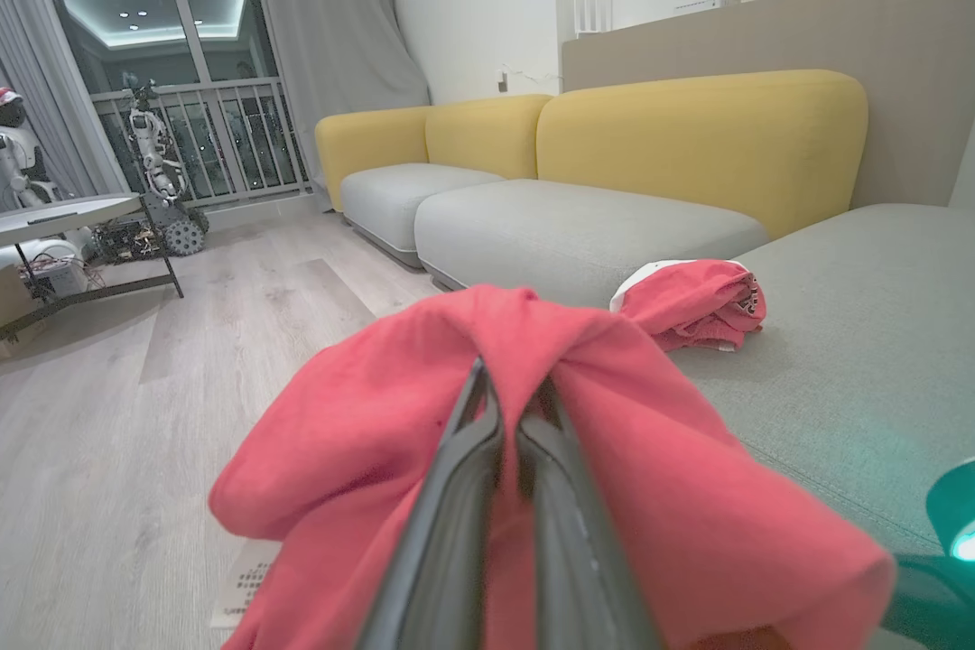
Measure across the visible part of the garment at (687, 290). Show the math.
Physical size ≈ 10.4 cm
Edges: (687, 345), (688, 260)
Apparent size = sqrt((688 - 687)^2 + (345 - 260)^2) = 85 px
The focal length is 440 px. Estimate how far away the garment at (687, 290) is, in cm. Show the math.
Distance from the camera = focal length * physical size / apparent size = 440 * 10.4 / 85 = 53.8 cm
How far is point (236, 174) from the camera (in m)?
3.379
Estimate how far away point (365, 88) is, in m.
3.272
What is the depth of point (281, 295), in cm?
186.8
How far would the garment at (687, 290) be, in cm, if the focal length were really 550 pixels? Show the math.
Distance from the camera = focal length * physical size / apparent size = 550 * 10.4 / 85 = 67.3 cm
